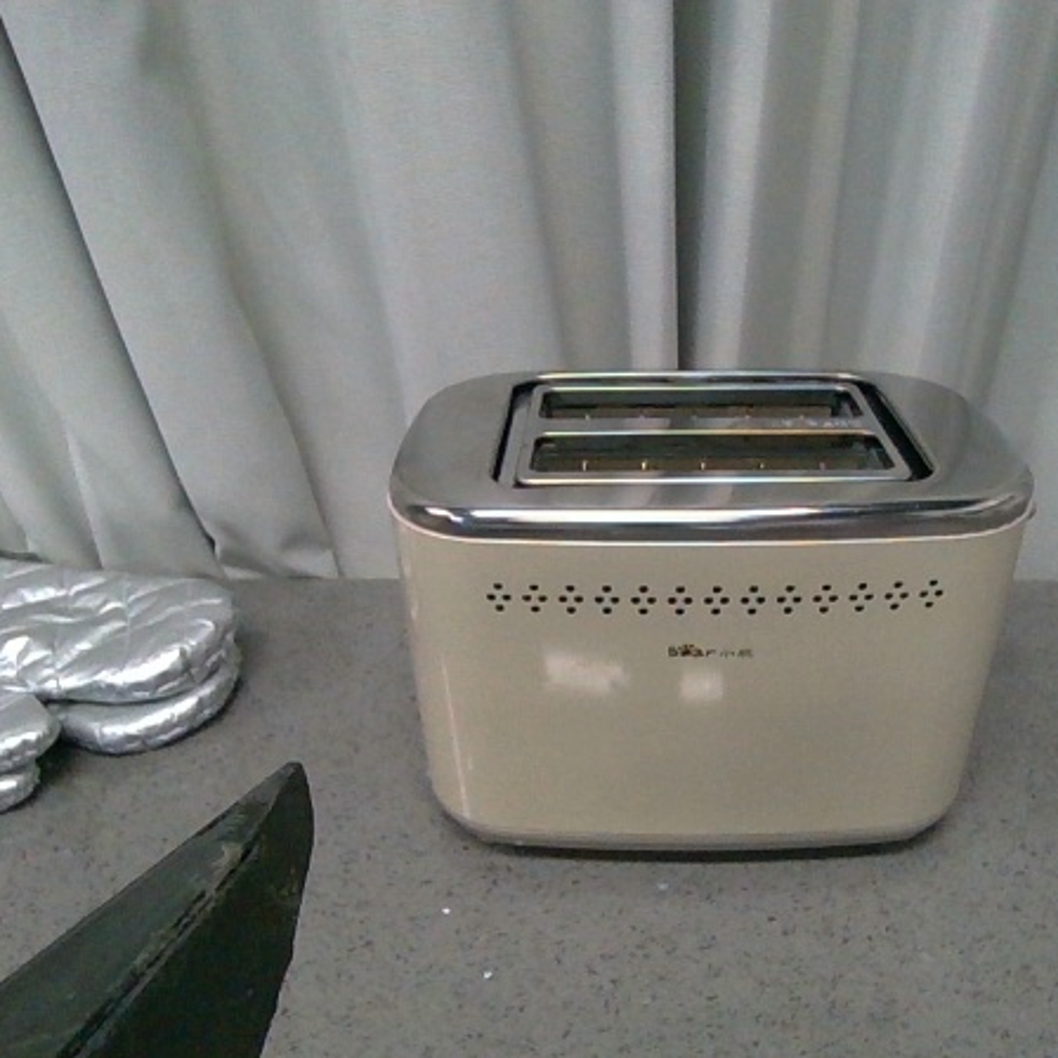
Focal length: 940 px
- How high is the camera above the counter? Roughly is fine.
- 337 millimeters
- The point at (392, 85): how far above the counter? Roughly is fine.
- 302 millimeters
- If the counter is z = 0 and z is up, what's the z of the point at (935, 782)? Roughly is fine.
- 51 millimeters
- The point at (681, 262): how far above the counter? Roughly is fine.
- 203 millimeters
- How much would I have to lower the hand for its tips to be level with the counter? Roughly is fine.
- 265 millimeters
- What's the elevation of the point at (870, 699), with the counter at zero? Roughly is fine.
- 101 millimeters
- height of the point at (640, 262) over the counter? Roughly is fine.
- 209 millimeters
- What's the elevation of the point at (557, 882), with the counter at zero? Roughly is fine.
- 0 millimeters
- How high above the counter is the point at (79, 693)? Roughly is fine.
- 31 millimeters
